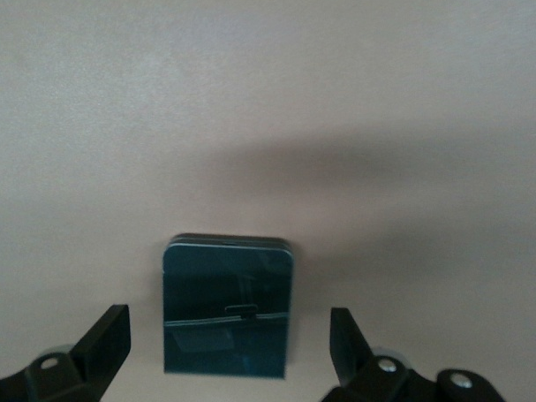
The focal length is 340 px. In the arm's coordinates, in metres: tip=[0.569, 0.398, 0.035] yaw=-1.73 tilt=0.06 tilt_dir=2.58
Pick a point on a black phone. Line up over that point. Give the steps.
Black phone: pixel (227, 318)
Spot straight below the gripper: (236, 295)
Error right in the picture ~ -0.006 m
Error up in the picture ~ -0.014 m
Picture right, in the arm's axes = (cos(yaw), sin(yaw)) = (cos(-1.73), sin(-1.73)) = (-0.159, -0.987)
Picture up, in the arm's axes = (-sin(yaw), cos(yaw)) = (0.987, -0.159)
Move = error right * picture right + error up * picture up = -0.006 * (-0.159, -0.987) + (-0.014) * (0.987, -0.159) = (-0.013, 0.008) m
Goal = tip + move = (0.569, 0.398) + (-0.013, 0.008) = (0.556, 0.406) m
Length of the move = sqrt((-0.013)**2 + 0.008**2) = 0.015 m
Lined up before moving (within 0.02 m)? 0.015 < 0.02, so yes
